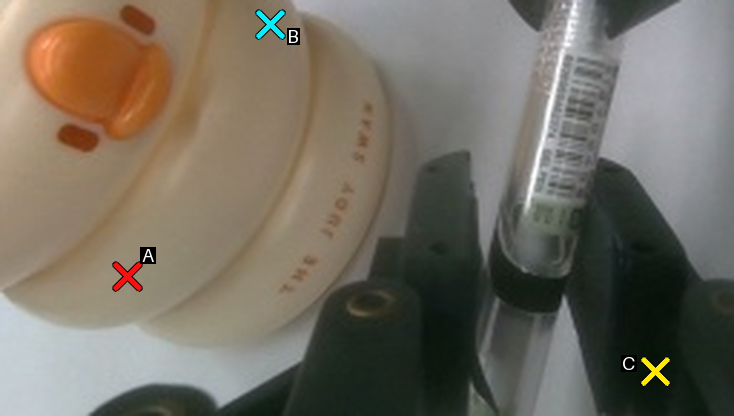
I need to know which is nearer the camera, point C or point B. The closer one is point C.
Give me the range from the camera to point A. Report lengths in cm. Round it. I'd say 14 cm.
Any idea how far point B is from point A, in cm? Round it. Around 6 cm.
